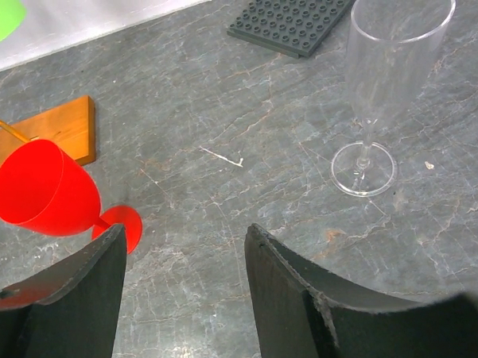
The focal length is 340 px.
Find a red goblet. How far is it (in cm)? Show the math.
Location: (44, 190)
Edges: (59, 235), (80, 166)
Apparent span = sqrt((80 - 59)**2 + (235 - 166)**2) = 72 px
Actual span ~ 6.9 cm
Depth = focal length * actual span / apparent span = 340 * 6.9 / 72 = 32.6 cm
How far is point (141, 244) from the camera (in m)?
0.43
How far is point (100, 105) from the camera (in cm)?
56.5
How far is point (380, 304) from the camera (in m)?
0.06
